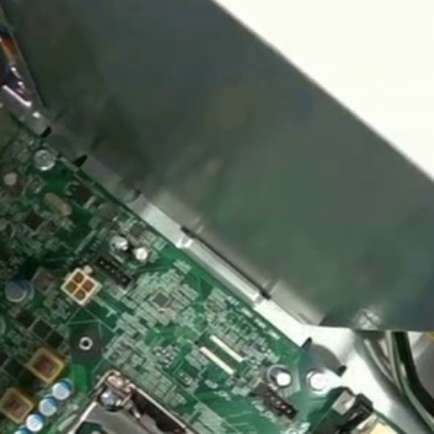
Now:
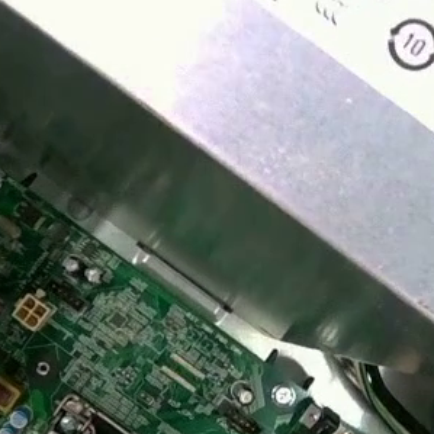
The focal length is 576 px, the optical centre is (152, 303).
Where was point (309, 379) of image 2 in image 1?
[342, 368]
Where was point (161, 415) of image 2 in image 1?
[199, 395]
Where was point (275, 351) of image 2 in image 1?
[309, 340]
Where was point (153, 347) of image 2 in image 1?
[193, 328]
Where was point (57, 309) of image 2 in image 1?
[102, 286]
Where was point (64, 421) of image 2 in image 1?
[105, 396]
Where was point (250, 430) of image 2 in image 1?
[285, 412]
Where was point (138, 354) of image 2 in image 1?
[179, 335]
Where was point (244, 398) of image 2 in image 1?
[281, 380]
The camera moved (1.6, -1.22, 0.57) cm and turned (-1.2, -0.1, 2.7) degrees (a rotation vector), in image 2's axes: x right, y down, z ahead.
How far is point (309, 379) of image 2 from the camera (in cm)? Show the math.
Match in image 1: (342, 368)
Lens distortion: small
Corrected for the turn = (342, 368) rotated by (1.2, 0.1, -2.7) degrees = (345, 347)
Parallax in x = 345 − 309 = 36 px
Pixels from centre = 345 − 152 = 193 px
Depth = (focal length × move right − pixels from centre × move ahead) ÷ parallax = (576 × 1.6 − 193 × 0.57) ÷ 36 = (921.6 − 110.01) ÷ 36 = 811.59 ÷ 36 = 22.5 cm
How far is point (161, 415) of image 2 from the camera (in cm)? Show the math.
Match in image 1: (199, 395)
Lens distortion: small
Corrected for the turn = (199, 395) rotated by (1.2, 0.1, -2.7) degrees = (204, 380)
Parallax in x = 204 − 161 = 43 px
Pixels from centre = 204 − 152 = 52 px
Depth = (focal length × move right − pixels from centre × move ahead) ÷ parallax = (576 × 1.6 − 52 × 0.57) ÷ 43 = (921.6 − 29.64) ÷ 43 = 891.96 ÷ 43 = 20.7 cm
